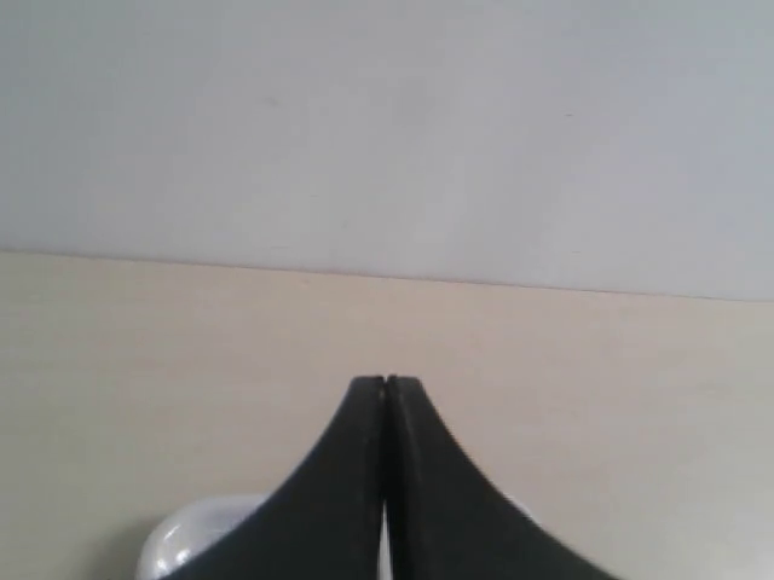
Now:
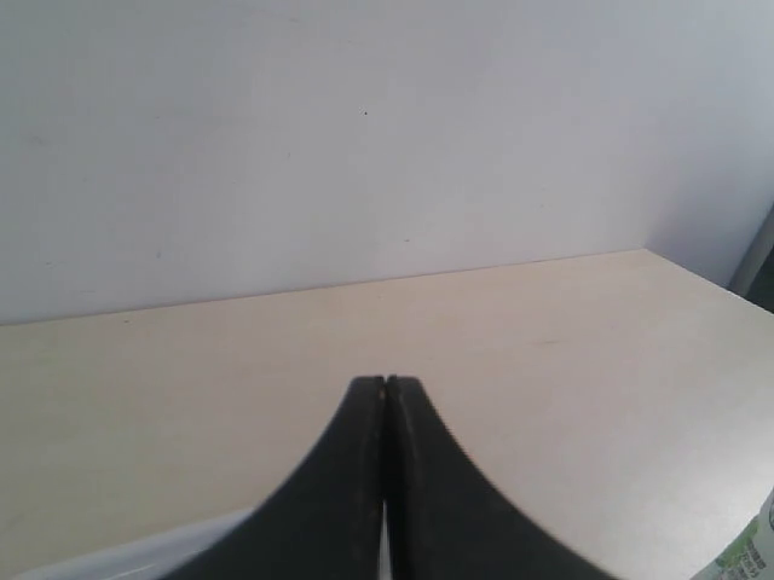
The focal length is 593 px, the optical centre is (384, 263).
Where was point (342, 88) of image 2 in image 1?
[544, 83]
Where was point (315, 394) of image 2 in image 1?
[463, 385]
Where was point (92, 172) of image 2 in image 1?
[299, 136]
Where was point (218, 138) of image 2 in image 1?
[414, 119]
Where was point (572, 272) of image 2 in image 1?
[742, 313]
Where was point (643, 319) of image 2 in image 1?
out of view
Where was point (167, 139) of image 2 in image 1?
[369, 114]
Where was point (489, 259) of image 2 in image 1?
[652, 283]
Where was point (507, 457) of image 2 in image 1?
[658, 497]
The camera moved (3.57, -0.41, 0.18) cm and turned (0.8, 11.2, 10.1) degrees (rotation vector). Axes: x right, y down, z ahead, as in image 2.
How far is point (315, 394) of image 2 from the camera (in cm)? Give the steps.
Match in image 1: (463, 385)
Lens distortion: small
Without the rotation = (463, 385) rotated by (-0.8, -11.2, -10.1) degrees = (368, 387)
Shift in x = 368 - 315 = 53 px
Pixels from centre = 368 - 384 = -16 px
Depth = (focal length * move right - pixels from centre * move ahead) / shift = (593 * 3.57 - (-16) * 0.18) / 53 = (2117.01 - (-2.88)) / 53 = 2119.89 / 53 = 40.0 cm
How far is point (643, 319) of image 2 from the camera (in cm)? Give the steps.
Match in image 1: out of view, so can't triangulate
Estimated depth ~ 66.6 cm
